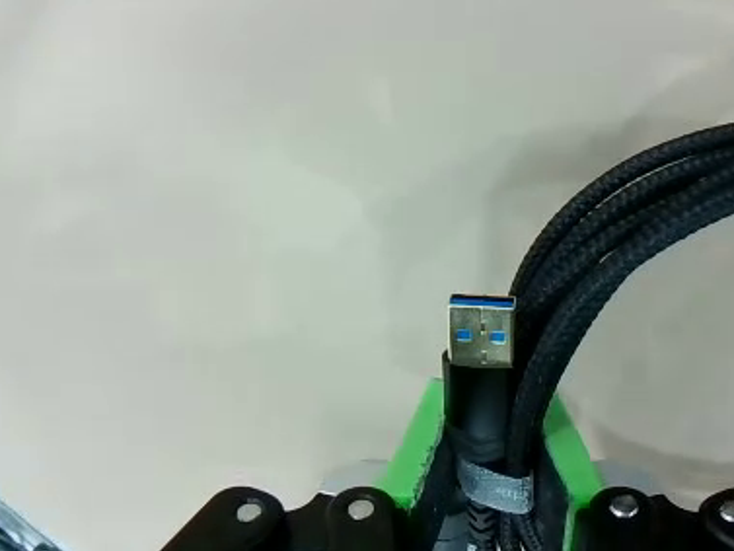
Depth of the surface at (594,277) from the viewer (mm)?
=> 120 millimetres.
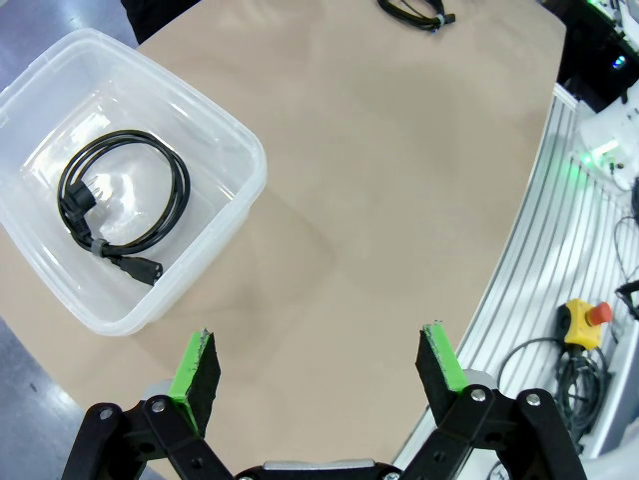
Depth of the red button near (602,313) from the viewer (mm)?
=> 475 millimetres.
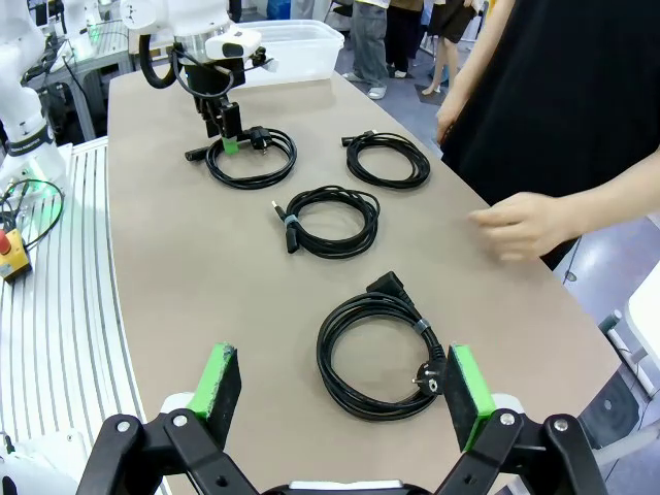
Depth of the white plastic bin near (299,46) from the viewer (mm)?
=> 770 millimetres.
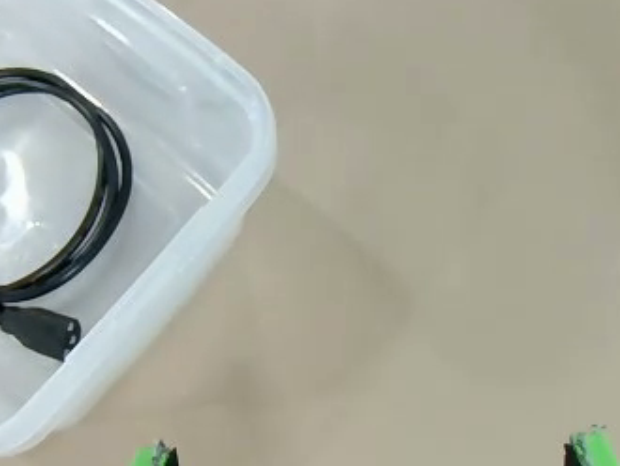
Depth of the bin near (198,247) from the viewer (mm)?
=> 279 millimetres.
